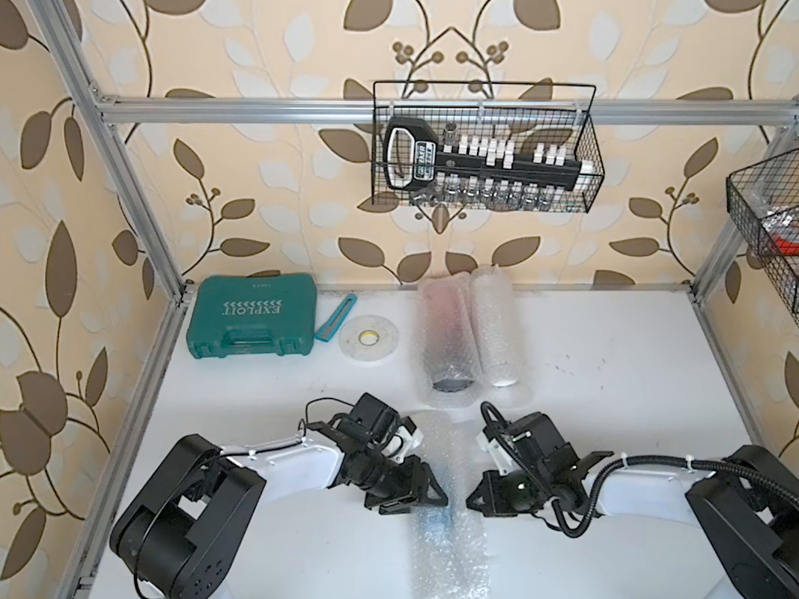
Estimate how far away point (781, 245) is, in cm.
83.0
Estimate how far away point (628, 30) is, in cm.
84.7
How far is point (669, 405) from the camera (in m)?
1.04
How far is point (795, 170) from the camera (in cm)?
95.1
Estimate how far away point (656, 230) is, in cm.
113.8
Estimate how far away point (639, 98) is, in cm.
92.9
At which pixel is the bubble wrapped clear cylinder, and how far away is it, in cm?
(496, 332), 104.9 cm
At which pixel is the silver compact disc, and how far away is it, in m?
(371, 336), 1.141 m
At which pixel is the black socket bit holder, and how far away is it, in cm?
(414, 156), 85.7 cm
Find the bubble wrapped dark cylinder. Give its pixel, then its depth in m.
(452, 350), 0.995 m
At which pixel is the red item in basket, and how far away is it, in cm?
(779, 245), 82.9 cm
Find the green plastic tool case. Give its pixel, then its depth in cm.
(277, 314), 111.9 cm
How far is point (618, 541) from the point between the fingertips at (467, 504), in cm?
24.2
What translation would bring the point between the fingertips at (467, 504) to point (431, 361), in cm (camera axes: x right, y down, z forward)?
-5.6, -23.5, 7.8
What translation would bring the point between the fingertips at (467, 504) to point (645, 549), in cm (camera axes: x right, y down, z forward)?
27.4, 5.7, -5.0
